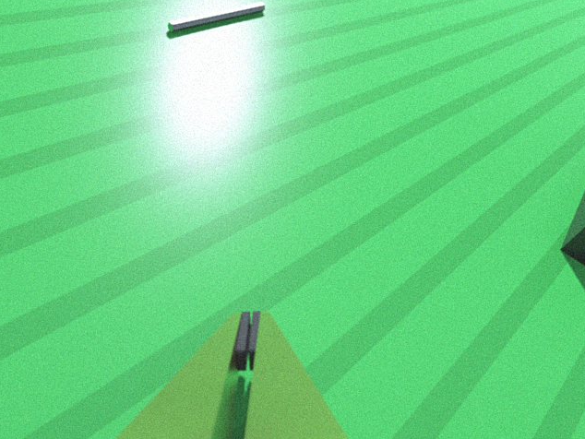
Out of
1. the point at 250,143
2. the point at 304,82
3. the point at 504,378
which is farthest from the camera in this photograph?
the point at 304,82

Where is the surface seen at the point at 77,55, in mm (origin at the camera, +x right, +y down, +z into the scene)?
(-92, -70, 202)

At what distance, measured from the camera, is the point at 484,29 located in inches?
13.80

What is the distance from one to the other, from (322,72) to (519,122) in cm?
11.7

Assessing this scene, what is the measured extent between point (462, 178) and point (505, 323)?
0.075 metres

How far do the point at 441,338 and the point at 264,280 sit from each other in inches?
2.37

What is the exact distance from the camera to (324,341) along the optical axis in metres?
0.140

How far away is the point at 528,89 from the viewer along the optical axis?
0.299m

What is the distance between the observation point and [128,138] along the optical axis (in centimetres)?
17.6

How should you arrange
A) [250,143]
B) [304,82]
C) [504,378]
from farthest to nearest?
1. [304,82]
2. [250,143]
3. [504,378]

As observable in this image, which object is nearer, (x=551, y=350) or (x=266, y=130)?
(x=551, y=350)

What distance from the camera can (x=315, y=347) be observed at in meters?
0.138

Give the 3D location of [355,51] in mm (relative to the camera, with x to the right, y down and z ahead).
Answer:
(37, -98, 273)

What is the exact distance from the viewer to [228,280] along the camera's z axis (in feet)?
0.478

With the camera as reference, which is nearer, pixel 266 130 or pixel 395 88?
pixel 266 130

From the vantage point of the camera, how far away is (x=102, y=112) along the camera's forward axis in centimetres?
18.2

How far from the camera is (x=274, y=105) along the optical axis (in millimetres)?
215

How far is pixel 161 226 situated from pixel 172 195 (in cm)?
1.4

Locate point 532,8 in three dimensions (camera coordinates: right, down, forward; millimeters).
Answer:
(213, -187, 417)

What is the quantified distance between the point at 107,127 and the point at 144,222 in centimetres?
4.9

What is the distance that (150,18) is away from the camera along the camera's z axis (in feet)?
0.779

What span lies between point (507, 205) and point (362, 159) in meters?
0.068
